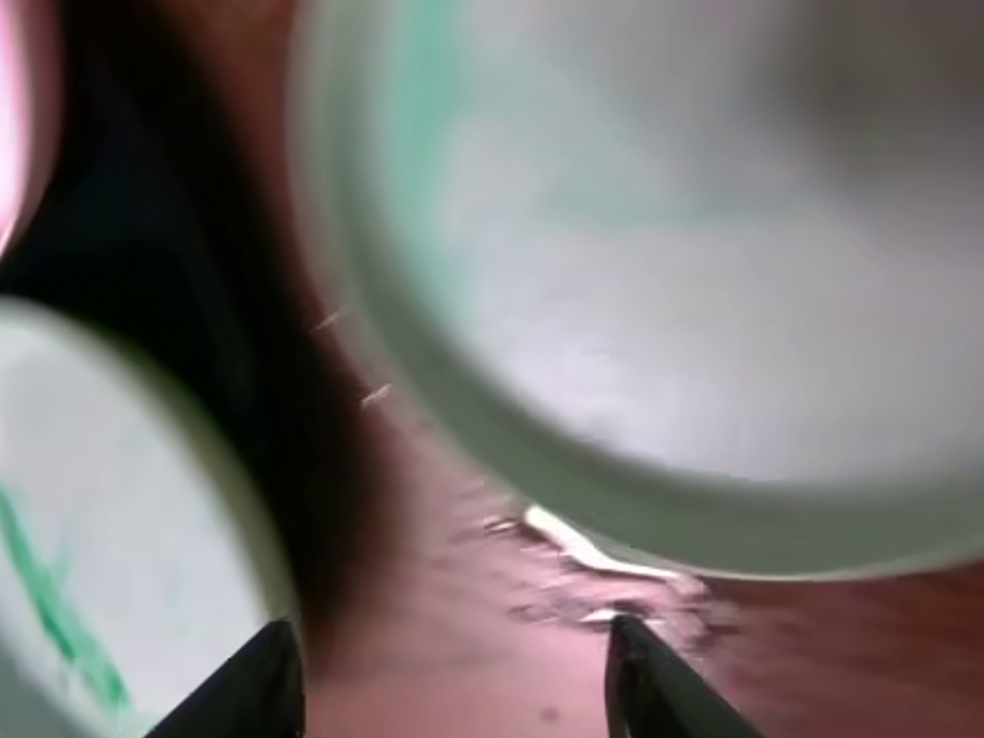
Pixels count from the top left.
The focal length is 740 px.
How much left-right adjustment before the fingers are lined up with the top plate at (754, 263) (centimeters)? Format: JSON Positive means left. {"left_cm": -6.5}
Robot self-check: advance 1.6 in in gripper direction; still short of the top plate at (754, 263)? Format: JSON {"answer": true}
